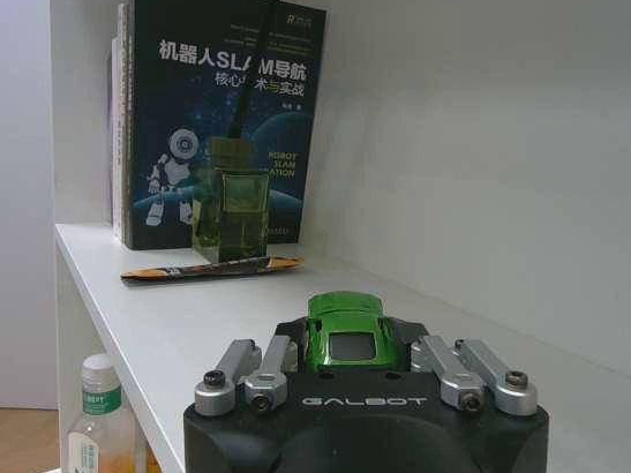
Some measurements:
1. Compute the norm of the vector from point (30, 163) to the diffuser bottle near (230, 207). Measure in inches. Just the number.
61
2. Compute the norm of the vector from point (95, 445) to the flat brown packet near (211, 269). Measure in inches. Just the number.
11
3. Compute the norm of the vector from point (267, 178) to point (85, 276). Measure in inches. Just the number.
7
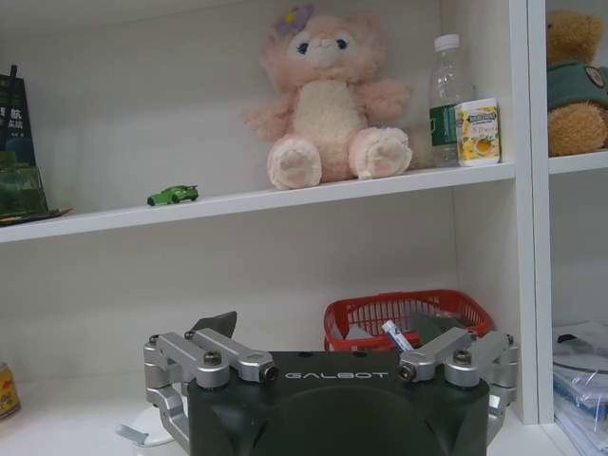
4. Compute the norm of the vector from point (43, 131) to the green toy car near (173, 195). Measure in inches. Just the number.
15
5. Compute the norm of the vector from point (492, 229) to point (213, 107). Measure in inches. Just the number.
20
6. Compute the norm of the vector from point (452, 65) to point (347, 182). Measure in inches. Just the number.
9
